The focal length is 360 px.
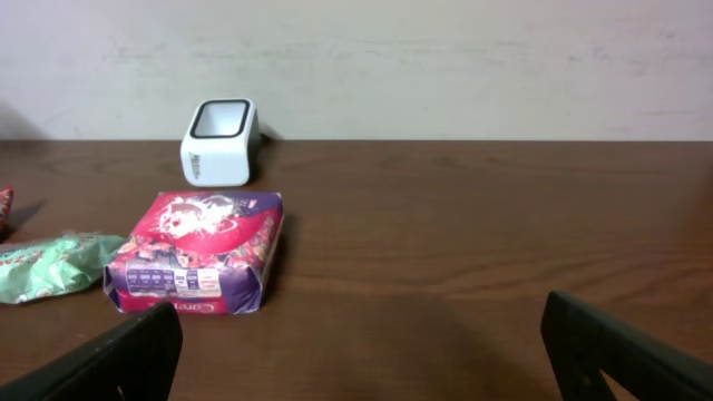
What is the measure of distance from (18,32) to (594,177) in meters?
0.870

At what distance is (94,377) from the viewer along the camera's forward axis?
65 millimetres

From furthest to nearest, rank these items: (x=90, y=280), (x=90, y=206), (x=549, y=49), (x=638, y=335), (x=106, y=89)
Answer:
1. (x=106, y=89)
2. (x=549, y=49)
3. (x=90, y=206)
4. (x=90, y=280)
5. (x=638, y=335)

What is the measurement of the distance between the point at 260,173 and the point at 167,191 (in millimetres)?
123

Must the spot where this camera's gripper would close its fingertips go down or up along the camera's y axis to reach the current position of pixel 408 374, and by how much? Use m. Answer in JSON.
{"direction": "down", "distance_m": 0.088}

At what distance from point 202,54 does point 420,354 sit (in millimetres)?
523

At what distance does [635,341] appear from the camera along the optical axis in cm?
6.7

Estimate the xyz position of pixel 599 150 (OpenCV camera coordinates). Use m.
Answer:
(0.372, -0.072, 0.540)

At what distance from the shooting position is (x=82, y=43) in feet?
1.825

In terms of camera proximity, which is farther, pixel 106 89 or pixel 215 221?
pixel 106 89

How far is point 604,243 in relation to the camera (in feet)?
1.185

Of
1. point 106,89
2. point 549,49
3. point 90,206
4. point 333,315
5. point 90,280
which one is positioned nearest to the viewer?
point 333,315

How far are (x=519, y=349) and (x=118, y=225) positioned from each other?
431 millimetres

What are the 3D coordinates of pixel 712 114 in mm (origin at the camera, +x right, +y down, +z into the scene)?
(537, -127, 537)

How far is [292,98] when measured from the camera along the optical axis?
57.6 cm

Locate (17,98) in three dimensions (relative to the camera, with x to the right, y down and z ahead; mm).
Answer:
(-576, -172, 614)

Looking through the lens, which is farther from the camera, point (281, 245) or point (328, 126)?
point (328, 126)

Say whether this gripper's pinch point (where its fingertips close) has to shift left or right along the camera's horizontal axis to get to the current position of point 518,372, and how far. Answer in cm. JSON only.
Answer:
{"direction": "right", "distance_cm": 11.5}

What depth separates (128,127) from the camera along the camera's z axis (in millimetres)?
626

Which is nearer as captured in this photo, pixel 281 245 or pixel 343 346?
pixel 343 346

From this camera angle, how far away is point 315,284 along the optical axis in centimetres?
32.7

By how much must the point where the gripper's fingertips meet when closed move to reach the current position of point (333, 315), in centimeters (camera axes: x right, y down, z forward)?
(-1.6, 6.1, 20.2)

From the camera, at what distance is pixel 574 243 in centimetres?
36.3

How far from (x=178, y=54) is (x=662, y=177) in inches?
27.78

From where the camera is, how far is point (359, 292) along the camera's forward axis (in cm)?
31.8

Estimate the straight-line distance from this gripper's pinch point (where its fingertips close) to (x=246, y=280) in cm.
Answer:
20.4

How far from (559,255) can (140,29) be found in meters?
0.634
